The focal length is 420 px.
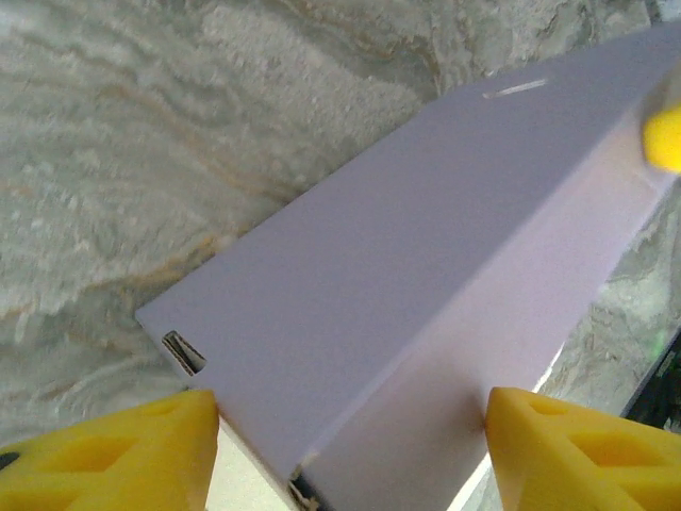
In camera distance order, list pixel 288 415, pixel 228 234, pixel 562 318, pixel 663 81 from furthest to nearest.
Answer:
pixel 228 234
pixel 663 81
pixel 562 318
pixel 288 415

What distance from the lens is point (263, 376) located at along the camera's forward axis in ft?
0.30

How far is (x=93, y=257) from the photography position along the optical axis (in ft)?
0.59

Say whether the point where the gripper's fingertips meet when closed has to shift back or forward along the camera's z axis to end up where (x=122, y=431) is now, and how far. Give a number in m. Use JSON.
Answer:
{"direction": "back", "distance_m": 0.022}

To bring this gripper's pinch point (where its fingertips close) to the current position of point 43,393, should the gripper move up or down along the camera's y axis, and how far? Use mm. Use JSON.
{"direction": "down", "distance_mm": 20}

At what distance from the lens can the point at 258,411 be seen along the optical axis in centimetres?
8.2

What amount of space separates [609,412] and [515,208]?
0.37 metres

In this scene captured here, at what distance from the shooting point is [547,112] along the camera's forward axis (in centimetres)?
16.3

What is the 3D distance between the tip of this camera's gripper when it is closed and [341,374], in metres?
0.02

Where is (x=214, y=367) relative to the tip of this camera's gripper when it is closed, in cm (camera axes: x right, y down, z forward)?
(-3.5, -0.7, 1.2)

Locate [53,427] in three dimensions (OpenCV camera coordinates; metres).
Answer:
(-0.118, 0.069, 0.167)

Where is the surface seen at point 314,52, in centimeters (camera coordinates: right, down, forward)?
(-1.9, -12.1, 24.8)

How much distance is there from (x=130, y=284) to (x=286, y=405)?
0.450 ft

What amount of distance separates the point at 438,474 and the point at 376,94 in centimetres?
23.8

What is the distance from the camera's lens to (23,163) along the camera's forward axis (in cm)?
17.0

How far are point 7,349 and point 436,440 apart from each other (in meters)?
0.17

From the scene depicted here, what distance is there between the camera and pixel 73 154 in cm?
18.0

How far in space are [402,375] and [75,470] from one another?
5.7cm

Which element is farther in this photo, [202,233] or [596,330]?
[596,330]

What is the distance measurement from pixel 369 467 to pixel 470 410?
0.03 metres

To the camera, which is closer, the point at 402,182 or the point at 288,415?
the point at 288,415

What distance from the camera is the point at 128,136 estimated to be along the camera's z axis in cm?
19.2

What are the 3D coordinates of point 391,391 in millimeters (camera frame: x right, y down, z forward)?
(8, 25, 78)

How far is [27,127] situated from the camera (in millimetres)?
172

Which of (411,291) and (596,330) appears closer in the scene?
(411,291)

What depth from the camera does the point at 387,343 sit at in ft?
0.28

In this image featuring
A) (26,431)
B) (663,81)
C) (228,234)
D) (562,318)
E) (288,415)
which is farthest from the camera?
(228,234)
